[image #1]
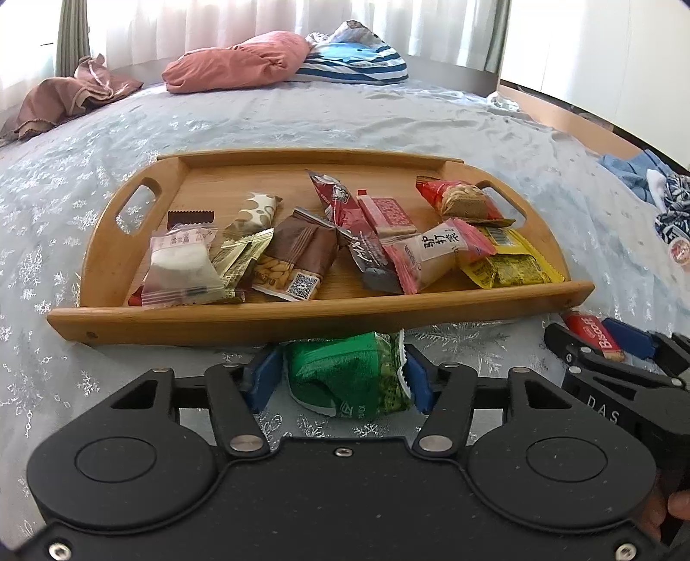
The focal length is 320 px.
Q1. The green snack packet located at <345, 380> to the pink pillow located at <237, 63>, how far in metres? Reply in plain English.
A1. The Euclidean distance from the green snack packet located at <345, 380> to the pink pillow located at <237, 63> measures 1.07 meters.

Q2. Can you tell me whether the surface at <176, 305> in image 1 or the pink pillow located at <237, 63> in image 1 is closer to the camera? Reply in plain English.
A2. Depth-wise, of the surface at <176, 305> in image 1 and the pink pillow located at <237, 63> in image 1, the nearer is the surface at <176, 305> in image 1.

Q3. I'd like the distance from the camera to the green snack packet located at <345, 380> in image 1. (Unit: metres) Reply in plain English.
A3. Along the camera's viewing axis, the green snack packet located at <345, 380> in image 1 is 0.12 meters out.

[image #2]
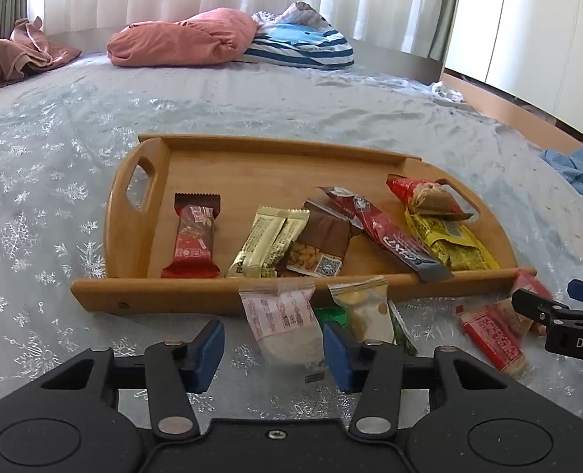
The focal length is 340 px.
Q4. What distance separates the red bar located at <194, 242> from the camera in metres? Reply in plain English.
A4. Relative to the camera, the red bar located at <194, 242> sits at a depth of 0.22 meters.

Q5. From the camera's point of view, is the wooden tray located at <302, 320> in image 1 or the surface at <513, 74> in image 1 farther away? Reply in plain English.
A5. Measured from the camera, the farther of the surface at <513, 74> in image 1 and the wooden tray located at <302, 320> in image 1 is the surface at <513, 74> in image 1.

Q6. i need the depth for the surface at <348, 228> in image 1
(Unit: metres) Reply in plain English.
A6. The camera depth at the surface at <348, 228> in image 1 is 0.22 meters.

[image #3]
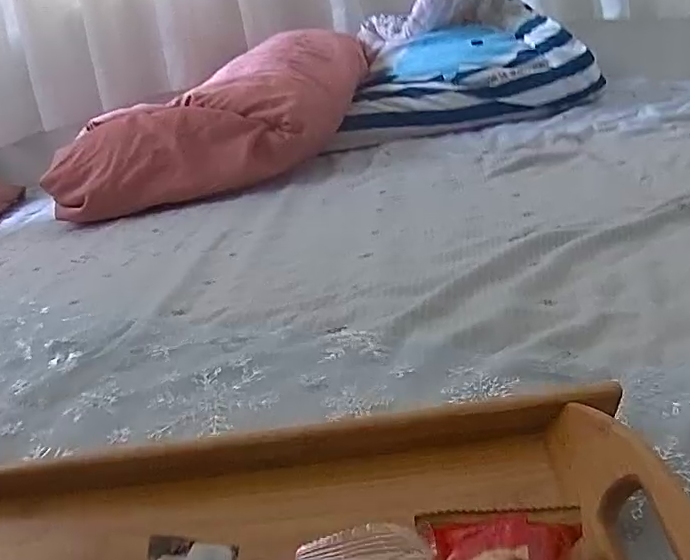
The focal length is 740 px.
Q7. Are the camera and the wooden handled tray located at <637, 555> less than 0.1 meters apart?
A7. no

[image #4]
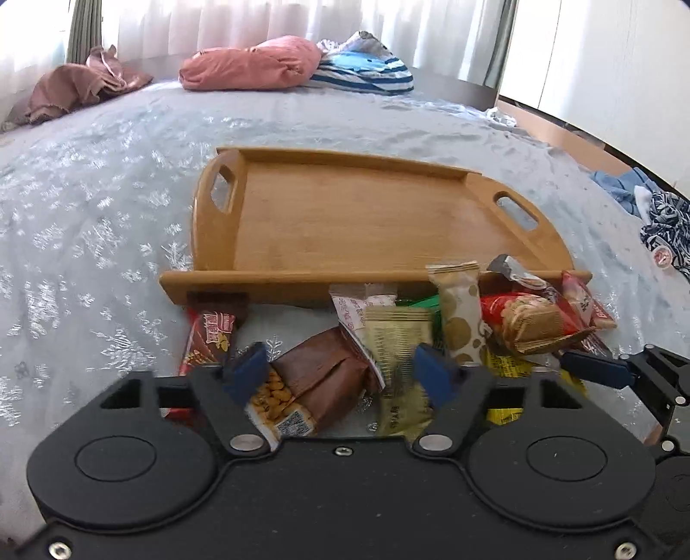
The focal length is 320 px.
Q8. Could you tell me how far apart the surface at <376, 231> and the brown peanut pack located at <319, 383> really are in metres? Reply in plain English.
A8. From the surface at <376, 231> to the brown peanut pack located at <319, 383> it is 0.17 meters.

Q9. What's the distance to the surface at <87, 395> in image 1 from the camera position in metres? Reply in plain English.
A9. The surface at <87, 395> in image 1 lies at roughly 0.12 meters from the camera.

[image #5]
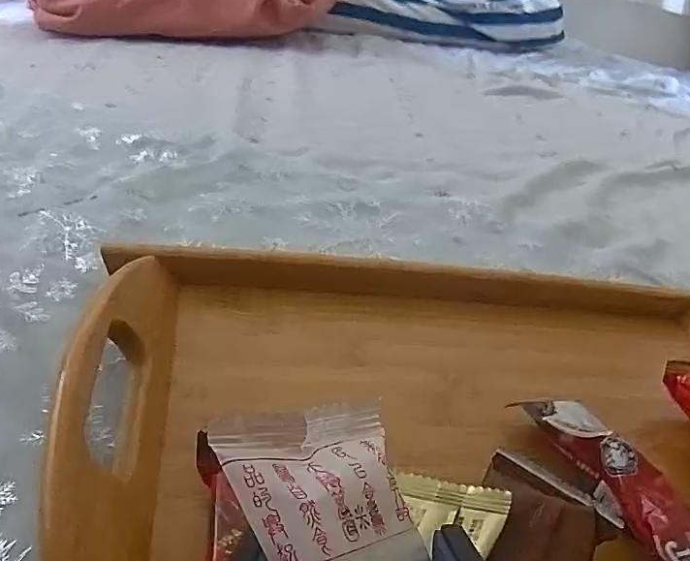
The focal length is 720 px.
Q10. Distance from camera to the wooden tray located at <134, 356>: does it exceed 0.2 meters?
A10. yes

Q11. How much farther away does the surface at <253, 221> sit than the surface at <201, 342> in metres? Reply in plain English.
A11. Seen from the camera, the surface at <253, 221> lies further off than the surface at <201, 342> by about 0.13 meters.

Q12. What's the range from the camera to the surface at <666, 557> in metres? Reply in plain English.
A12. The range from the camera to the surface at <666, 557> is 0.22 meters.

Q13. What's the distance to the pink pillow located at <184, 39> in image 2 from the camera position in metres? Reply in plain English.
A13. The pink pillow located at <184, 39> in image 2 has a depth from the camera of 0.90 meters.

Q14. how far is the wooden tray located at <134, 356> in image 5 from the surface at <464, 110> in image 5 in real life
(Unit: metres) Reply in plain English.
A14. As the crow flies, the surface at <464, 110> in image 5 to the wooden tray located at <134, 356> in image 5 is 0.62 meters.

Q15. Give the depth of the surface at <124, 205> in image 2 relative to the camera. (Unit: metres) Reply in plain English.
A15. Along the camera's viewing axis, the surface at <124, 205> in image 2 is 0.22 meters out.

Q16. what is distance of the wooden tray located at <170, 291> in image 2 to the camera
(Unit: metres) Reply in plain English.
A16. The wooden tray located at <170, 291> in image 2 sits 0.18 meters from the camera.

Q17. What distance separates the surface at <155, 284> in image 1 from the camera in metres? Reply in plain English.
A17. The estimated depth of the surface at <155, 284> in image 1 from the camera is 0.14 meters.

